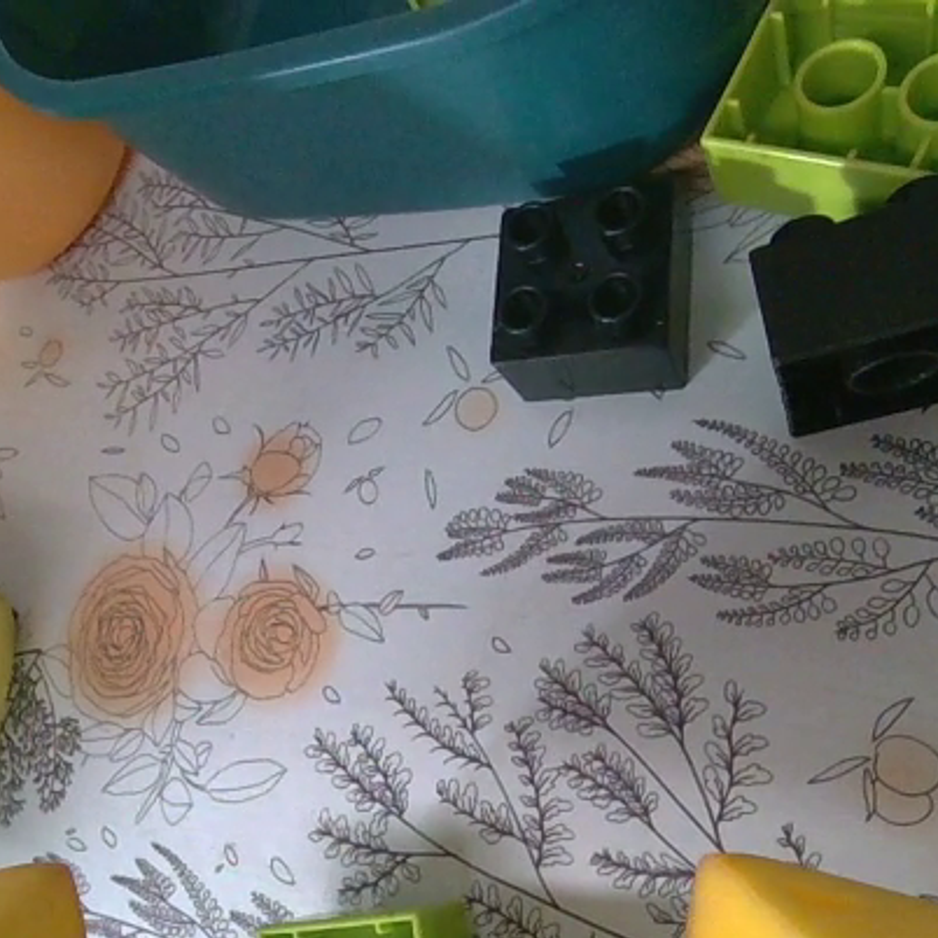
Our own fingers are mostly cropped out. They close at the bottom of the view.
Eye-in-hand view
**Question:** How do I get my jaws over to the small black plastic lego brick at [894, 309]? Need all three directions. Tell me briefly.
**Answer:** Approximately 2.7 in right, 2.0 in up and 2.2 in forward.

